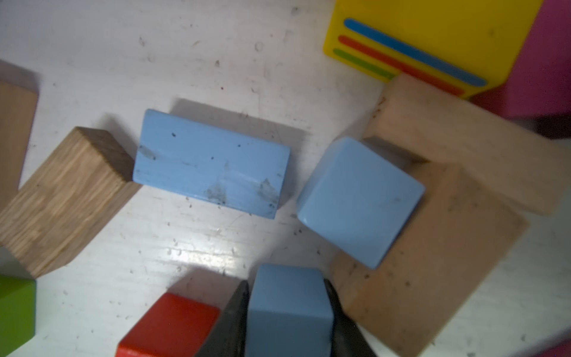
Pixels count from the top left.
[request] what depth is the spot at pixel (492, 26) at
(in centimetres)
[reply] 6.1 centimetres
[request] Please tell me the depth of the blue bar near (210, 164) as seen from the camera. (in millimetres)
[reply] 80 millimetres
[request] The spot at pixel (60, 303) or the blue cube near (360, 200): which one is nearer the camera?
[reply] the blue cube near (360, 200)
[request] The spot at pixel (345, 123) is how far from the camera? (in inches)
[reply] 3.6 inches
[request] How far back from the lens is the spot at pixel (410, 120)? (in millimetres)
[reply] 76 millimetres
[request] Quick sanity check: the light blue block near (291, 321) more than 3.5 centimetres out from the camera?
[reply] yep
